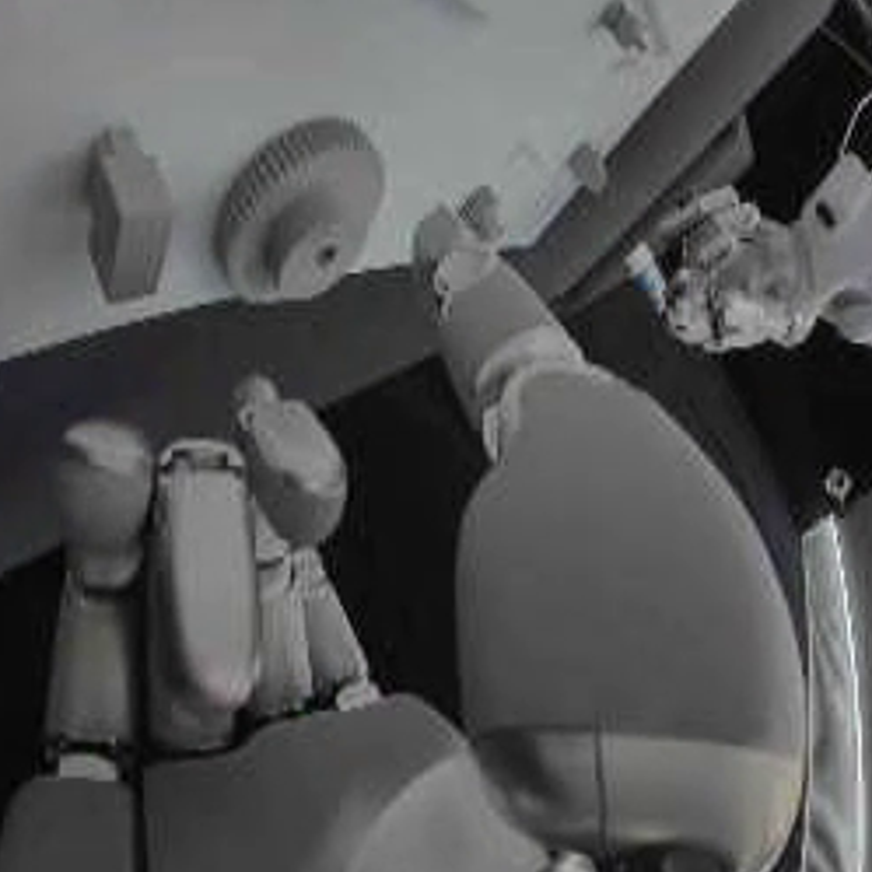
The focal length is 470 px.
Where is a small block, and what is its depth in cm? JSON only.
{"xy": [127, 218], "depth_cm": 7.6}
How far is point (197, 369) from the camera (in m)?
0.205
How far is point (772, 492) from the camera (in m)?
1.764
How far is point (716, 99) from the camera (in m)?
0.397
